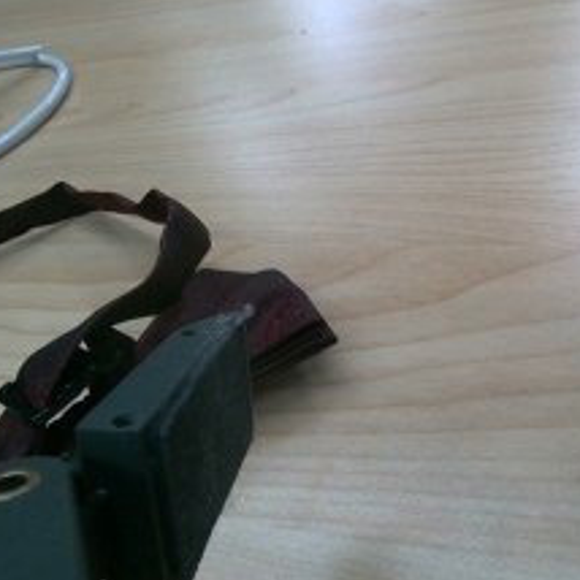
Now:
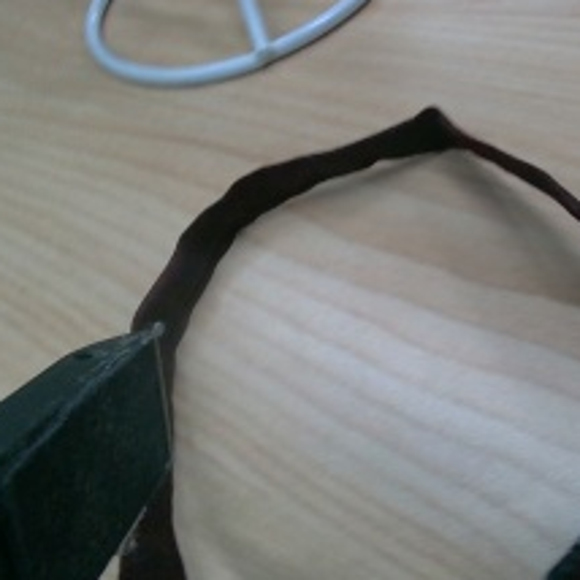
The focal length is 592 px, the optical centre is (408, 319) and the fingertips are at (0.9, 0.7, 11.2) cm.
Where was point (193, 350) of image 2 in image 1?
out of view
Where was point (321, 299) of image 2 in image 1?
out of view
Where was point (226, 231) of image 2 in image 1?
out of view
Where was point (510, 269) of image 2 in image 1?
[114, 269]
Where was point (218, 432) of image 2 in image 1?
out of view
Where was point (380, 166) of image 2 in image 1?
[35, 232]
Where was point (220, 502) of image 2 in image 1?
out of view
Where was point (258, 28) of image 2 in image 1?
out of view
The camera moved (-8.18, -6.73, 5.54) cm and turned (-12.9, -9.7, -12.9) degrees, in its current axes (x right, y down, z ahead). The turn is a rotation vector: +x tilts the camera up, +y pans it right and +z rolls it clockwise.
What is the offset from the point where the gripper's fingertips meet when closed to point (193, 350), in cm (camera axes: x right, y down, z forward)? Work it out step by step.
In image 1: out of view, so can't triangulate
Depth ≈ 15.2 cm
Right of the camera = (x − centre x) × depth / focal length = (193 − 408) × 15.2 / 592 = -5.5 cm
Down from the camera = (y − centre y) × depth / focal length = (350 − 319) × 15.2 / 592 = 0.8 cm
Offset = (right, down, depth) − fingertips = (-5.5, 0.8, 15.2) − (0.9, 0.7, 11.2) = (-6.4, 0.1, 4.0) cm
Would closing now pinch that exact spot? no
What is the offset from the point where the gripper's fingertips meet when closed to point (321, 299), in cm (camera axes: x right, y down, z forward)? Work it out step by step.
In image 1: out of view, so can't triangulate
Depth ≈ 15.1 cm
Right of the camera = (x − centre x) × depth / focal length = (321 − 408) × 15.1 / 592 = -2.2 cm
Down from the camera = (y − centre y) × depth / focal length = (299 − 319) × 15.1 / 592 = -0.5 cm
Offset = (right, down, depth) − fingertips = (-2.2, -0.5, 15.1) − (0.9, 0.7, 11.2) = (-3.1, -1.2, 3.9) cm
Would closing now pinch that exact spot? no
